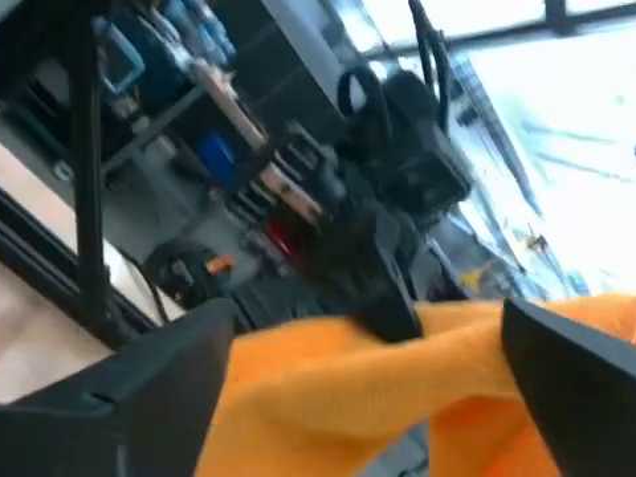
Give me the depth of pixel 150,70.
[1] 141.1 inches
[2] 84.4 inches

[2] 84.4 inches

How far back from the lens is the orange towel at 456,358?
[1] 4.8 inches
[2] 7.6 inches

[1] 4.8 inches

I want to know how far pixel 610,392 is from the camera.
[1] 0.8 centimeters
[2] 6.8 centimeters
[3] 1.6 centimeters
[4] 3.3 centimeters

[2] 6.8 centimeters

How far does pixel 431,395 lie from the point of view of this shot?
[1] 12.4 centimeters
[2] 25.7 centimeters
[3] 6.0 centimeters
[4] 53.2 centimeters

[1] 12.4 centimeters

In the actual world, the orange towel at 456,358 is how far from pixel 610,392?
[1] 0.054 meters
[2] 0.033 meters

[1] 0.054 meters

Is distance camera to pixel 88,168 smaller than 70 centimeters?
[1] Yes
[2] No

[1] Yes

